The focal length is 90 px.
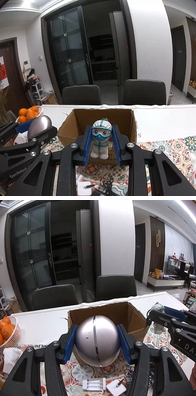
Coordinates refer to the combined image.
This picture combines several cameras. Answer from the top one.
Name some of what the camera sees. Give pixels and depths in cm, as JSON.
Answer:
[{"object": "little masked figurine", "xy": [101, 143], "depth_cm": 10.1}]

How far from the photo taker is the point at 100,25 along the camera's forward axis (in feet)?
7.282

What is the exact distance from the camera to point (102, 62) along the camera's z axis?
3.112 m

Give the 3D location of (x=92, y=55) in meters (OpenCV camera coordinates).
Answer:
(-0.195, -1.559, 3.175)

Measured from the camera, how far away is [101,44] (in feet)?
9.507

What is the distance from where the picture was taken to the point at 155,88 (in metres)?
0.650

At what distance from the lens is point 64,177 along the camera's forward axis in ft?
0.128

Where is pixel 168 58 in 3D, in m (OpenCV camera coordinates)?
(1.012, -0.602, 0.977)

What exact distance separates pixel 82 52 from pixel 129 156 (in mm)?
1568

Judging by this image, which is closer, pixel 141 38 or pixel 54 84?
pixel 141 38

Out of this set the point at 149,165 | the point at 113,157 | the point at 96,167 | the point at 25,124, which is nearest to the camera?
the point at 149,165

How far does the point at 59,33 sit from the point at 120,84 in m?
1.485

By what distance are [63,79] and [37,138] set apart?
177.1cm

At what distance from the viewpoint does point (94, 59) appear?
3.214m

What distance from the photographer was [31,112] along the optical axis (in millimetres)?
486

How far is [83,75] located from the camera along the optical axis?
1.587m

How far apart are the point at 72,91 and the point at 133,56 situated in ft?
3.080

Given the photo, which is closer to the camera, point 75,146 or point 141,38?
point 75,146
